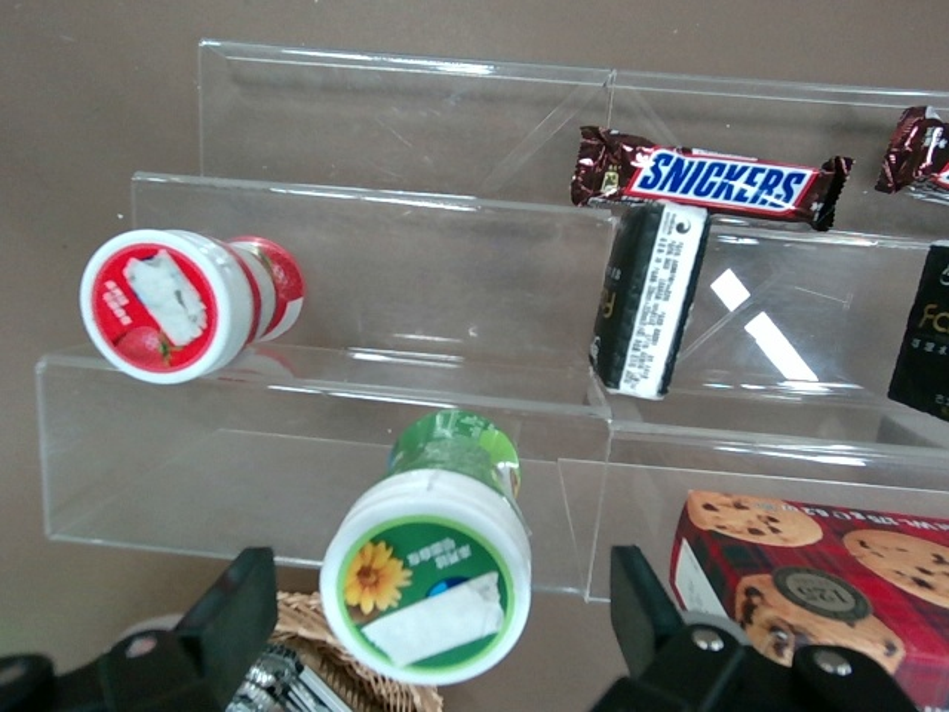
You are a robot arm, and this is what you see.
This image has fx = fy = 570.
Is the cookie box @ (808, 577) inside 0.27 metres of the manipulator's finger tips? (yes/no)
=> yes
